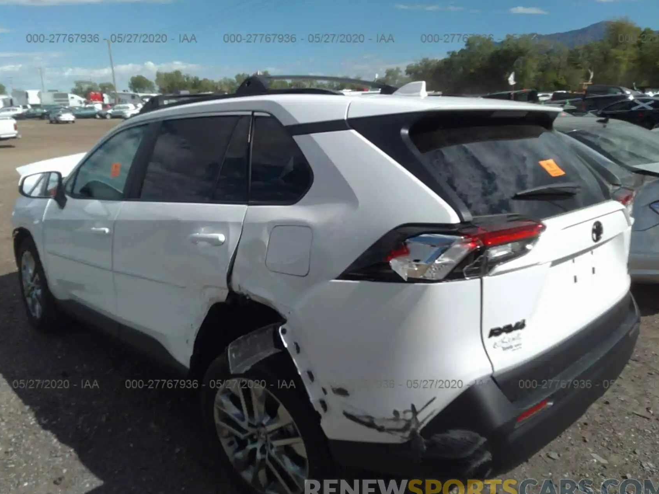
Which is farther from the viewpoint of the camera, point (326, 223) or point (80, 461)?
point (80, 461)

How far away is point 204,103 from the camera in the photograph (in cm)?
285

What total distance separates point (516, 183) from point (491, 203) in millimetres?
210

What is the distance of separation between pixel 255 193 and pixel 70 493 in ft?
5.70

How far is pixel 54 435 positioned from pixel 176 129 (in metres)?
1.89

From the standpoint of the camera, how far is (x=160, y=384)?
146 inches

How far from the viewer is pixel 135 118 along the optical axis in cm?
344

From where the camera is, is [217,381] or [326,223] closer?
[326,223]

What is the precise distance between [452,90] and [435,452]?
23858mm

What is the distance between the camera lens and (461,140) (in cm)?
217

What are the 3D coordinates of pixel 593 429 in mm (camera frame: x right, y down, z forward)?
(1462, 1013, 3119)

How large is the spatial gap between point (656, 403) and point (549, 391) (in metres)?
1.76

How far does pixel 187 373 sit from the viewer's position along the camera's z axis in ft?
9.24

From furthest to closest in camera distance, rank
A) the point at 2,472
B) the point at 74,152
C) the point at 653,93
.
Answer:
1. the point at 653,93
2. the point at 74,152
3. the point at 2,472

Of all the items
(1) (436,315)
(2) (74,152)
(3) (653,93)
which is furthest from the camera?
(3) (653,93)

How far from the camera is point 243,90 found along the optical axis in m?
2.84

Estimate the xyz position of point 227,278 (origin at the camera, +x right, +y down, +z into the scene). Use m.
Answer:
(-0.45, 0.14, 2.41)

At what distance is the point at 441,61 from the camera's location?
3124 cm

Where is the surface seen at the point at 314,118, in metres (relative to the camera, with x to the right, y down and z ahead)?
(-0.06, -0.52, 2.25)

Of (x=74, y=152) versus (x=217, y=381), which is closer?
(x=217, y=381)

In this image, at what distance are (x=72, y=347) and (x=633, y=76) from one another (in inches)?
2772

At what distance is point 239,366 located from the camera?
2.38 m

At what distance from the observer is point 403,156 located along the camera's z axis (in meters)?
2.00
